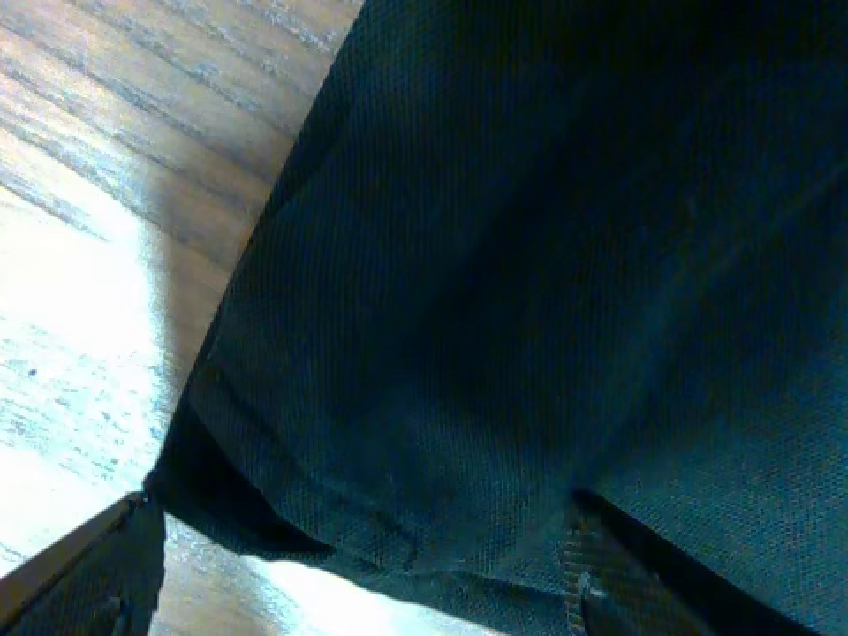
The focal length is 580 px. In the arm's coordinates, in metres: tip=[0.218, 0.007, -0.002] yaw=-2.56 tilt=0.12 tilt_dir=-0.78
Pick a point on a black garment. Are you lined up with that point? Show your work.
Black garment: pixel (567, 297)
Spot straight below the gripper: (345, 521)
Offset right in the picture ≈ 0.033 m
Offset up in the picture ≈ 0.038 m
Picture right, in the arm's axes = (cos(yaw), sin(yaw)) = (cos(-2.56), sin(-2.56)) = (-0.836, -0.549)
Picture up, in the arm's axes = (-sin(yaw), cos(yaw)) = (0.549, -0.836)
Move = offset right × picture right + offset up × picture up = 0.033 × (-0.836, -0.549) + 0.038 × (0.549, -0.836) = (-0.007, -0.050) m
Goal = tip + move = (0.218, 0.007) + (-0.007, -0.050) = (0.211, -0.043) m
Length of the move = √((-0.007)² + (-0.050)²) = 0.050 m
Lined up (within 0.02 m)? 0.050 ≥ 0.02, so no
